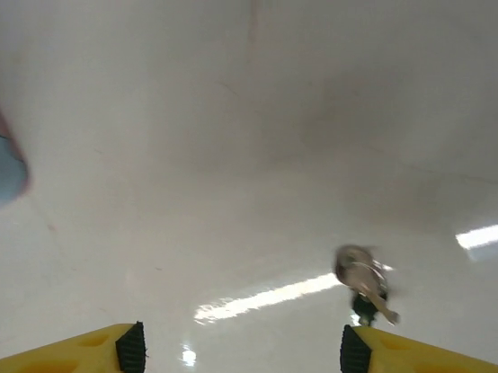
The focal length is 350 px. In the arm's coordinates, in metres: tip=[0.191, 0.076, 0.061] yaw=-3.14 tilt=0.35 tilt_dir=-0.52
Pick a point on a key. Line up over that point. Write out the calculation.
Key: at (363, 277)
Where the gripper would land: (281, 265)
Error right in the image ≈ 0.032 m
Error up in the image ≈ 0.000 m
Image right, in the arm's axes = (cos(yaw), sin(yaw)) = (cos(-3.14), sin(-3.14)) = (-1.000, -0.002)
Image up, in the arm's axes = (-sin(yaw), cos(yaw)) = (0.002, -1.000)
Move = error right × image right + error up × image up = 0.032 × (-1.000, -0.002) + 0.000 × (0.002, -1.000) = (-0.032, 0.000) m
New position = tip + move = (0.191, 0.076) + (-0.032, 0.000) = (0.159, 0.076) m
Distance to move = √((-0.032)² + 0.000²) = 0.032 m
Lined up already (within 0.02 m)? 0.032 ≥ 0.02, so no
